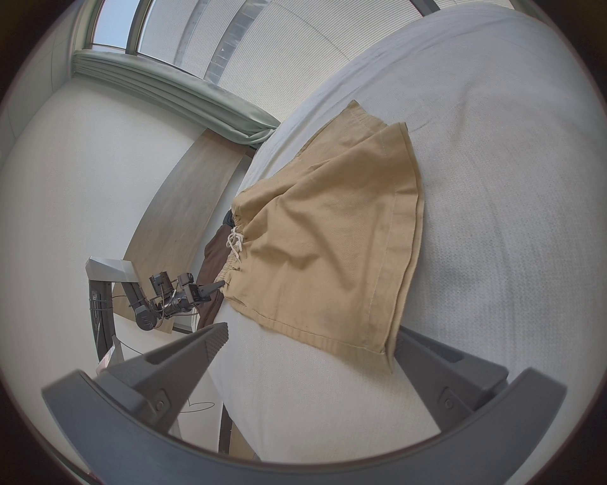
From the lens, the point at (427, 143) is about 0.13 metres away.
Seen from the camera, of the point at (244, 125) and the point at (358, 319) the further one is the point at (244, 125).
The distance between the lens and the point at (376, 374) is 0.10 metres.
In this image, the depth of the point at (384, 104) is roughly 0.20 metres.
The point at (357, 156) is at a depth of 0.15 metres.
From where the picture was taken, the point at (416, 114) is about 0.15 metres away.
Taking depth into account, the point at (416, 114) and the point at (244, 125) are 1.30 metres apart.
